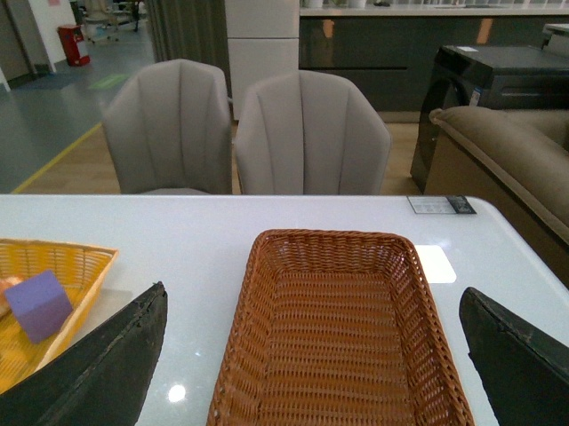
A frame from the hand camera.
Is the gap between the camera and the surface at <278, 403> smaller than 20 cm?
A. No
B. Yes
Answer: A
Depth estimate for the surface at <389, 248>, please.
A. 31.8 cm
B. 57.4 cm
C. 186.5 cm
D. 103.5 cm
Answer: B
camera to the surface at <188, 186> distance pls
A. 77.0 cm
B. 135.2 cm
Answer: B
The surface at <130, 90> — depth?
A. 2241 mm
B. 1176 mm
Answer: B
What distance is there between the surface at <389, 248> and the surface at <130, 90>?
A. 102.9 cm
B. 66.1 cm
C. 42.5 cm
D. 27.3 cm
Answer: A
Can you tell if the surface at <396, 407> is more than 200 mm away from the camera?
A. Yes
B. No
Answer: A
